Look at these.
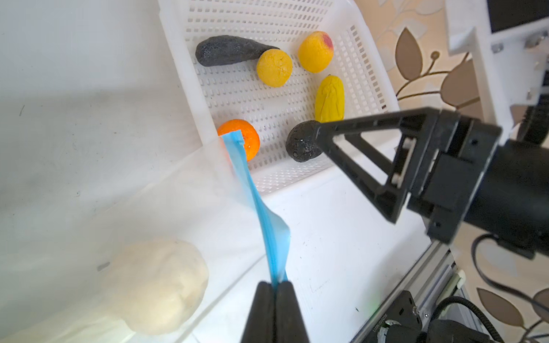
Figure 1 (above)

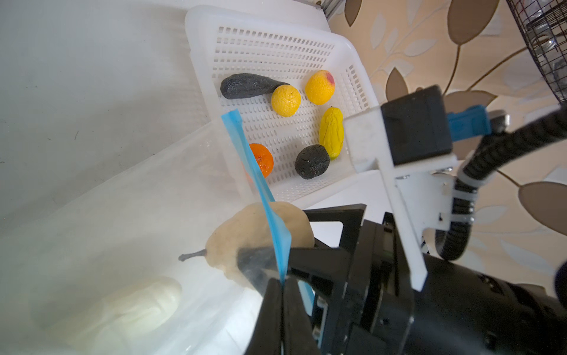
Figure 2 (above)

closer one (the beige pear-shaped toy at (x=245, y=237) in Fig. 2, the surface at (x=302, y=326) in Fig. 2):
surface at (x=302, y=326) in Fig. 2
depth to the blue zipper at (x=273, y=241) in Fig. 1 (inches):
4
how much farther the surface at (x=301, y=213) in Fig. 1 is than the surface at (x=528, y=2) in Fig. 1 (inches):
10
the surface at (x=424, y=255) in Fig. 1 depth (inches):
21
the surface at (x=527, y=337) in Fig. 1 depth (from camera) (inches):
21
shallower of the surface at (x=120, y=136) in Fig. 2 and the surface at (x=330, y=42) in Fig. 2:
surface at (x=120, y=136) in Fig. 2
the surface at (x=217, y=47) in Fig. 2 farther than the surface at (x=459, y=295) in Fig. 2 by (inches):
8
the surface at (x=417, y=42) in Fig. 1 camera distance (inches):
21
